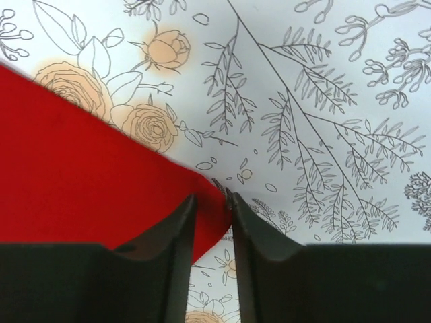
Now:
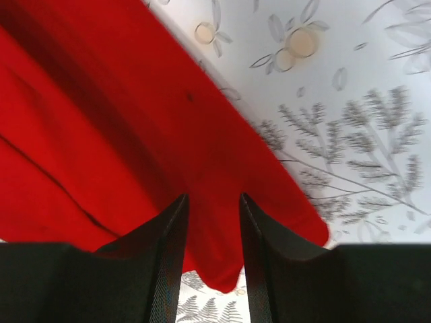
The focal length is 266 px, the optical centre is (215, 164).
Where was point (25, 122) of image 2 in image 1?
out of view
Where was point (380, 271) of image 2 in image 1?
on the gripper
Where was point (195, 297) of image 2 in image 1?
out of view
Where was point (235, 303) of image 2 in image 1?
out of view
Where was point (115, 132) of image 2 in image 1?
out of view
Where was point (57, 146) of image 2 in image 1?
out of view
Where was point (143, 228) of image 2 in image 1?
on the gripper
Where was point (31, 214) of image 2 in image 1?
out of view
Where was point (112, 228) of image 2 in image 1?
out of view
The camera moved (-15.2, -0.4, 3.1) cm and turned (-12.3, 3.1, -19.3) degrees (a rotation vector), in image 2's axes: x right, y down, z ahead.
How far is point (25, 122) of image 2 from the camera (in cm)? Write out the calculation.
In image 1: out of view, so can't triangulate
Depth by eye ≈ 15.6 cm
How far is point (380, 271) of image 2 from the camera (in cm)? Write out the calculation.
In image 1: it moves with the camera, so can't triangulate
Depth by eye ≈ 3.2 cm
